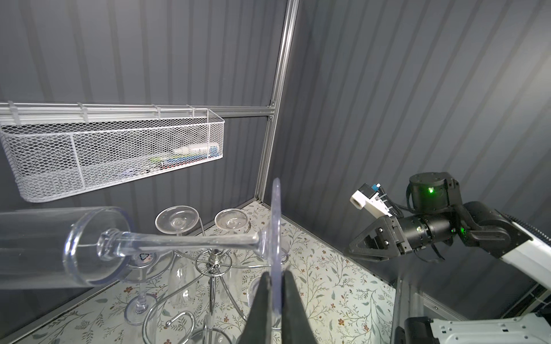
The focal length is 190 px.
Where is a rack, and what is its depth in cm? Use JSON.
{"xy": [77, 148], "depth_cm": 32.8}
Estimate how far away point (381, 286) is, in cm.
72.5
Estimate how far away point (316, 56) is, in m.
0.76
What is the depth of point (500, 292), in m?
0.61
